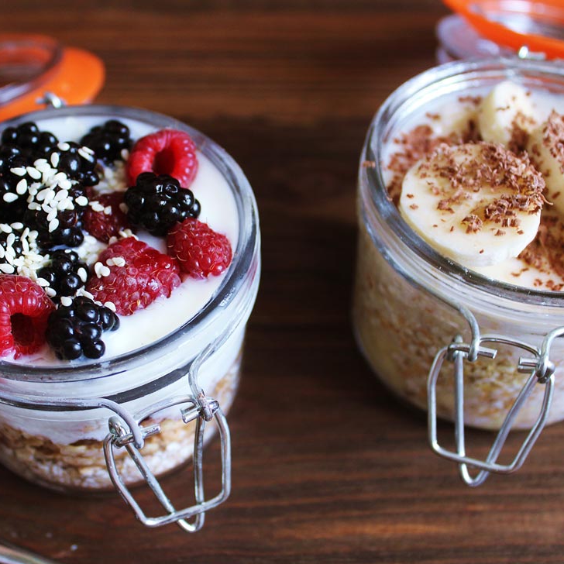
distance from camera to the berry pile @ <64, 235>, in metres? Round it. Maybe 0.28 m.
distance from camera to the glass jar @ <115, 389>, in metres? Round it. Maybe 0.27 m.
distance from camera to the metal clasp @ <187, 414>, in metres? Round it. Maybe 0.27 m.
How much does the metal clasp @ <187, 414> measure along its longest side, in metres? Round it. Roughly 0.05 m at its longest.
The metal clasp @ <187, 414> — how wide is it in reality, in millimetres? Best guess: 30 mm.
